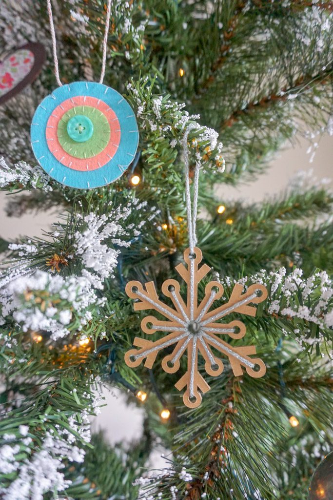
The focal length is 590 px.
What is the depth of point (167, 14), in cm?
47.0
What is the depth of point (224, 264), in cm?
49.1
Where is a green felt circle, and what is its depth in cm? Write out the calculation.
Position in the image: (95, 138)
Edge pixels: (63, 148), (106, 118)
Size in pixels = √((106 - 63)² + (148 - 118)²) = 52 px
Real size ≈ 3.6 cm
Depth = focal length × real size / size in pixels = 590 × 3.6 / 52 = 40.8 cm
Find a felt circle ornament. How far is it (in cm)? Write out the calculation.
Position in the image: (85, 134)
Edge pixels: (36, 109), (131, 160)
Size in pixels = √((131 - 36)² + (160 - 109)²) = 108 px
Real size ≈ 7.4 cm
Depth = focal length × real size / size in pixels = 590 × 7.4 / 108 = 40.4 cm
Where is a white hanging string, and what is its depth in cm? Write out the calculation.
Position in the image: (187, 192)
Edge pixels: (188, 125), (192, 252)
Size in pixels = √((192 - 188)² + (252 - 125)²) = 127 px
Real size ≈ 8.7 cm
Depth = focal length × real size / size in pixels = 590 × 8.7 / 127 = 40.4 cm
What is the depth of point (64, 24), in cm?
48.4
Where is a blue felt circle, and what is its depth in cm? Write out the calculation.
Position in the image: (86, 174)
Edge pixels: (32, 123), (137, 148)
Size in pixels = √((137 - 32)² + (148 - 123)²) = 108 px
Real size ≈ 7.3 cm
Depth = focal length × real size / size in pixels = 590 × 7.3 / 108 = 39.9 cm
